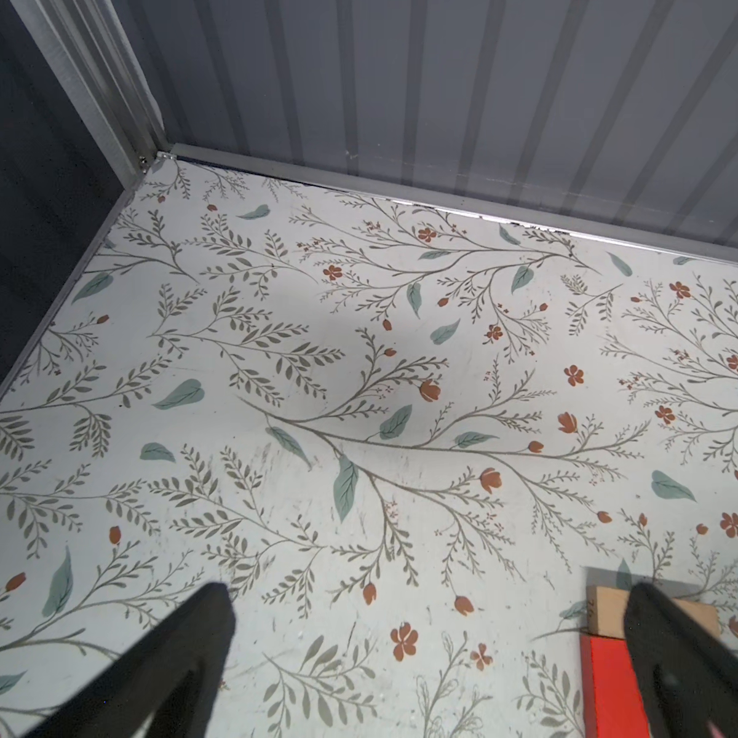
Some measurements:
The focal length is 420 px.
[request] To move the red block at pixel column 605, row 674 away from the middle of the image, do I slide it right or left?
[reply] Right
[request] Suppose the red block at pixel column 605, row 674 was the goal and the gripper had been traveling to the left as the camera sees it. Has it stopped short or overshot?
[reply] Overshot
